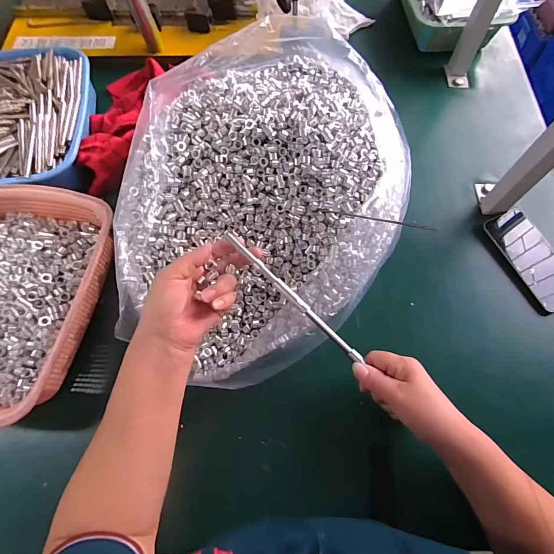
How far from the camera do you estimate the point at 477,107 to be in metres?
0.60

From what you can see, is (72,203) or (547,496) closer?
(547,496)

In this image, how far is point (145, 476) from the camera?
1.184 ft

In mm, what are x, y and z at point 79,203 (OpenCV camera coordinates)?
(-274, -104, 497)

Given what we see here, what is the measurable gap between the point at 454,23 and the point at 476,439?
2.217ft

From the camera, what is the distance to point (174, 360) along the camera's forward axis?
367mm

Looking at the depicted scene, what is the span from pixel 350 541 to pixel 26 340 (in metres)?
0.43

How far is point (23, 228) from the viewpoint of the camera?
0.52 meters

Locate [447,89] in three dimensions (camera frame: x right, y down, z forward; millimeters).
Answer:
(335, -367, 615)

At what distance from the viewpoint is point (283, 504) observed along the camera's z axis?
40.9 centimetres

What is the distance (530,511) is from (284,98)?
54.7 cm

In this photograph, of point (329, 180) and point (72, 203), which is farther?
point (72, 203)

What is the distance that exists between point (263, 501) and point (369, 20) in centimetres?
86.7

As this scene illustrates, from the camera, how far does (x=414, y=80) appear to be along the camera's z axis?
62.5 centimetres

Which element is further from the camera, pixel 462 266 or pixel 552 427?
pixel 462 266

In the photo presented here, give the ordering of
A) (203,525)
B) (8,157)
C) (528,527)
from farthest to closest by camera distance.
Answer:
(8,157) → (203,525) → (528,527)

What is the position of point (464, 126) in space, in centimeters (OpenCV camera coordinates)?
(35.1, -28.0, 58.8)

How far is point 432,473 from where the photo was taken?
39.6 centimetres

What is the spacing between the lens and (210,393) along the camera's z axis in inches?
17.53

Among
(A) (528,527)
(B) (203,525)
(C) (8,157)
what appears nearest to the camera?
(A) (528,527)

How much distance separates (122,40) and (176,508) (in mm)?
790

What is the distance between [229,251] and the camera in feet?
1.36

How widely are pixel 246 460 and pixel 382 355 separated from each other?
8.18 inches
